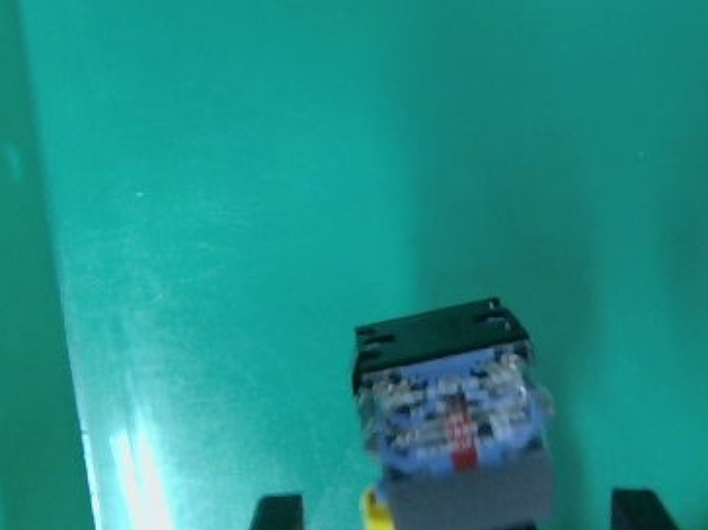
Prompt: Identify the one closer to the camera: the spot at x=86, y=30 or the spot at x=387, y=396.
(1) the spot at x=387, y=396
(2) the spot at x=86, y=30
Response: (1) the spot at x=387, y=396

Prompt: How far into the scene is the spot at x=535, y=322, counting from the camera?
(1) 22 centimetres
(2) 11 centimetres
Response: (1) 22 centimetres

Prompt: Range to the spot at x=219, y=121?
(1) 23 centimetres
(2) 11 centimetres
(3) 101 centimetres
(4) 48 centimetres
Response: (1) 23 centimetres

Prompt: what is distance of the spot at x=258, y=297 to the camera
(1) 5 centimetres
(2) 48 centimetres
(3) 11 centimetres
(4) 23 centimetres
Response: (4) 23 centimetres

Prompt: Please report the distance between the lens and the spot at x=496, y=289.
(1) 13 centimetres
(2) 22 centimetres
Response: (2) 22 centimetres

